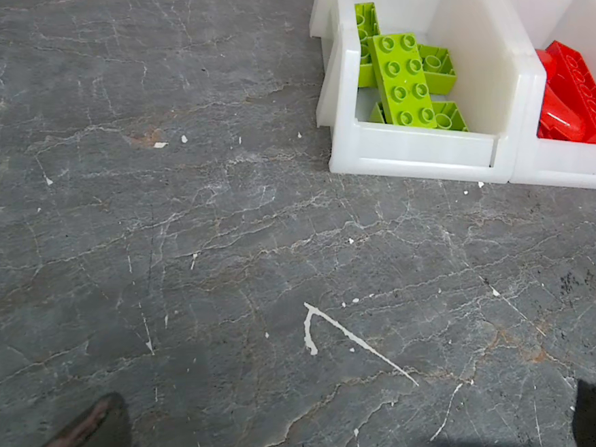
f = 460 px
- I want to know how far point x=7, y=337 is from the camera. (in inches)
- 8.9 in
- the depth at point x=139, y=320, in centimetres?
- 23.7 cm
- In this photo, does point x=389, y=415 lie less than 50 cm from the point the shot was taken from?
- yes
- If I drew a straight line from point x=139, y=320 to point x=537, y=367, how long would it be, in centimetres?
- 21.3 cm
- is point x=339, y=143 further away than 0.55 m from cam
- no
